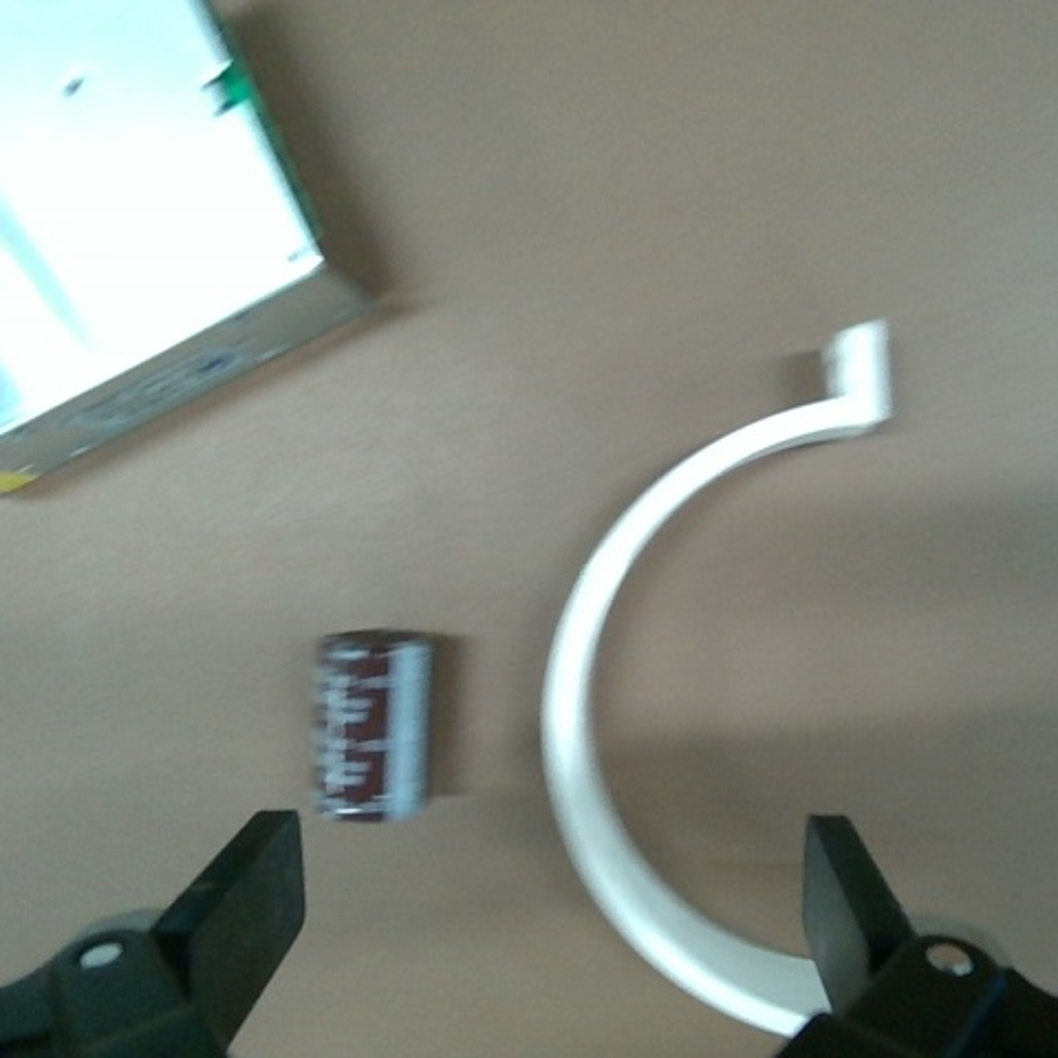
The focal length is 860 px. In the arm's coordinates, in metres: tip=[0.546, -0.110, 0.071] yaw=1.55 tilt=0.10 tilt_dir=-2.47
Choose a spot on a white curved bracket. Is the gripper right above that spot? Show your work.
White curved bracket: pixel (574, 730)
Spot straight below the gripper: (580, 779)
Offset right in the picture ≈ -0.001 m
Offset up in the picture ≈ 0.012 m
Picture right, in the arm's axes = (cos(yaw), sin(yaw)) = (cos(1.55), sin(1.55)) = (0.021, 1.000)
Picture up, in the arm's axes = (-sin(yaw), cos(yaw)) = (-1.000, 0.021)
Move = offset right * picture right + offset up * picture up = -0.001 * (0.021, 1.000) + 0.012 * (-1.000, 0.021) = (-0.012, -0.001) m
Goal = tip + move = (0.546, -0.110) + (-0.012, -0.001) = (0.534, -0.111) m
Distance to move = sqrt((-0.012)^2 + (-0.001)^2) = 0.012 m
Lined up (within 0.02 m)? 0.012 < 0.02, so yes
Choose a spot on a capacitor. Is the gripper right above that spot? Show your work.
Capacitor: pixel (373, 724)
Spot straight below the gripper: (580, 779)
Offset right in the picture ≈ -0.052 m
Offset up in the picture ≈ 0.015 m
Picture right, in the arm's axes = (cos(yaw), sin(yaw)) = (cos(1.55), sin(1.55)) = (0.021, 1.000)
Picture up, in the arm's axes = (-sin(yaw), cos(yaw)) = (-1.000, 0.021)
Move = offset right * picture right + offset up * picture up = -0.052 * (0.021, 1.000) + 0.015 * (-1.000, 0.021) = (-0.016, -0.052) m
Goal = tip + move = (0.546, -0.110) + (-0.016, -0.052) = (0.530, -0.162) m
Distance to move = sqrt((-0.016)^2 + (-0.052)^2) = 0.054 m
Lined up (within 0.02 m)? 0.054 >= 0.02, so no
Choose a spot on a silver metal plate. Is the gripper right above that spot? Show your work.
Silver metal plate: pixel (73, 245)
Spot straight below the gripper: (580, 779)
Offset right in the picture ≈ -0.121 m
Offset up in the picture ≈ 0.136 m
Picture right, in the arm's axes = (cos(yaw), sin(yaw)) = (cos(1.55), sin(1.55)) = (0.021, 1.000)
Picture up, in the arm's axes = (-sin(yaw), cos(yaw)) = (-1.000, 0.021)
Move = offset right * picture right + offset up * picture up = -0.121 * (0.021, 1.000) + 0.136 * (-1.000, 0.021) = (-0.139, -0.118) m
Goal = tip + move = (0.546, -0.110) + (-0.139, -0.118) = (0.407, -0.228) m
Distance to move = sqrt((-0.139)^2 + (-0.118)^2) = 0.182 m
Lined up (within 0.02 m)? 0.182 >= 0.02, so no
